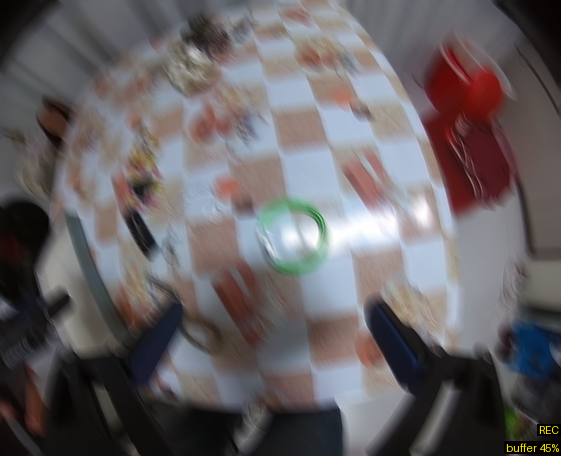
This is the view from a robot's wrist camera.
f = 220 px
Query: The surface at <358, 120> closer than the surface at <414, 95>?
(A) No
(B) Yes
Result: B
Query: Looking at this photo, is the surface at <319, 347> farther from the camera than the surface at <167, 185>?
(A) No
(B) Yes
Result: A
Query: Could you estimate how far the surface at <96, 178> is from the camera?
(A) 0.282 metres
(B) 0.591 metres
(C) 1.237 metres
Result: A
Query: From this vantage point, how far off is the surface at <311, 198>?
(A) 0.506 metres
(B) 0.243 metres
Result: B
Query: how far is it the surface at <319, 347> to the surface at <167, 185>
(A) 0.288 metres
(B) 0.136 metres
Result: A
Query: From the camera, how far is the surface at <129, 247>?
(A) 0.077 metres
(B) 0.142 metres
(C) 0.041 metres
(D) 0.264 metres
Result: D
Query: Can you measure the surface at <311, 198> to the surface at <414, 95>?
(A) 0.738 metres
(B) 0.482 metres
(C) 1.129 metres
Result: C
